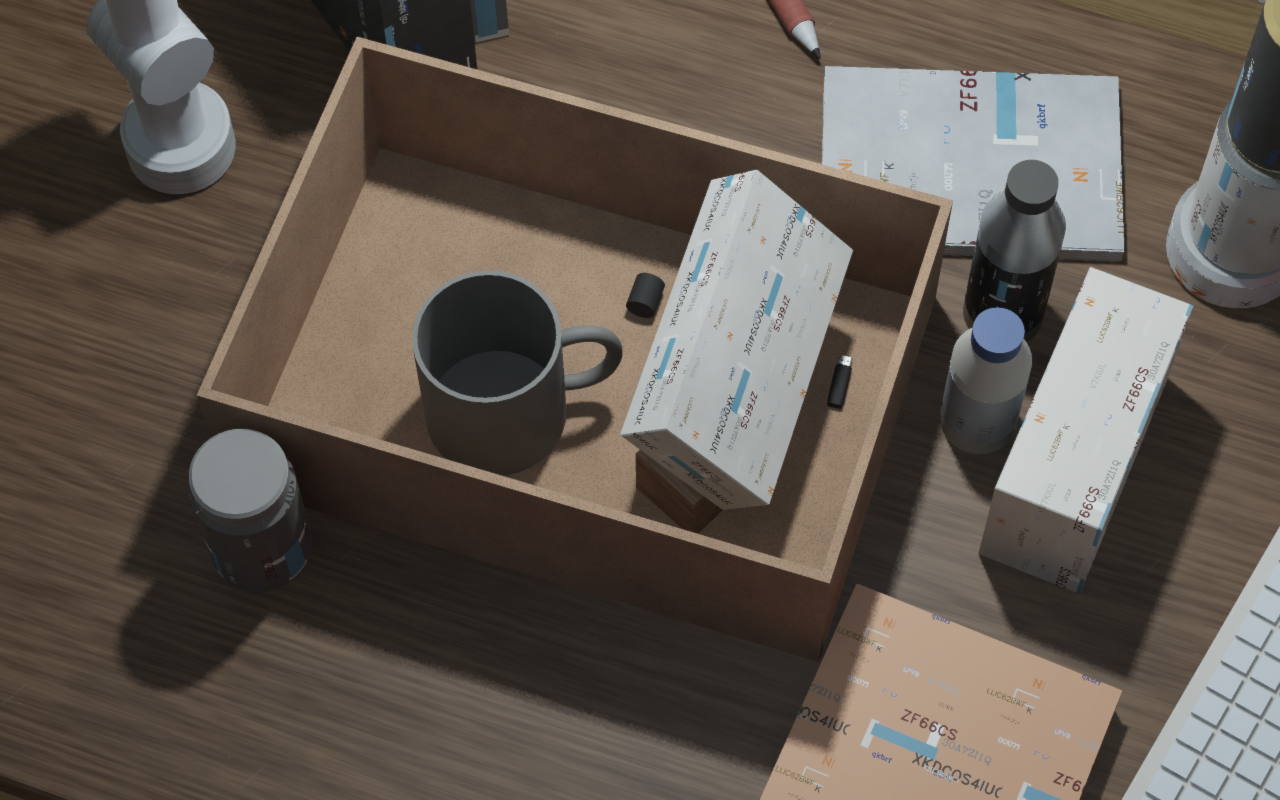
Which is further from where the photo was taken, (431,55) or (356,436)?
(431,55)

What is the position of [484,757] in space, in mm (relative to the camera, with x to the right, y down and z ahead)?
(-91, 209, 1636)

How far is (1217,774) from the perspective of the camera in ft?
5.283

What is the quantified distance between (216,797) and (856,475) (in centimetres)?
41.7

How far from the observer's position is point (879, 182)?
167.0cm

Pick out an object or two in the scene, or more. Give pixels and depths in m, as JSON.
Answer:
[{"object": "bottle", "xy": [1017, 247], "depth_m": 1.650}, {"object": "plug", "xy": [840, 382], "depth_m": 1.735}]

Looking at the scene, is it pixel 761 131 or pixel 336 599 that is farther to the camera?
pixel 761 131

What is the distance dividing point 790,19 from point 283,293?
396 millimetres

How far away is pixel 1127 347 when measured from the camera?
5.403 ft

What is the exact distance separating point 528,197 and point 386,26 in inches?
5.78

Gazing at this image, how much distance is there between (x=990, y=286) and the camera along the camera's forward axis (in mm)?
1696

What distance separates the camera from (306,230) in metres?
1.711

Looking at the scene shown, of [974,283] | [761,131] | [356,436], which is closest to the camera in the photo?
[356,436]

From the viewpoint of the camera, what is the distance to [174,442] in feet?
5.675

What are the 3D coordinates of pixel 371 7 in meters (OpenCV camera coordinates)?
(-0.168, -0.245, 1.743)

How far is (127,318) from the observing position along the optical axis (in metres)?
1.769

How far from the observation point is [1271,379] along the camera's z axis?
1.744 metres

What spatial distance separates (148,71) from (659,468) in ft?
1.277
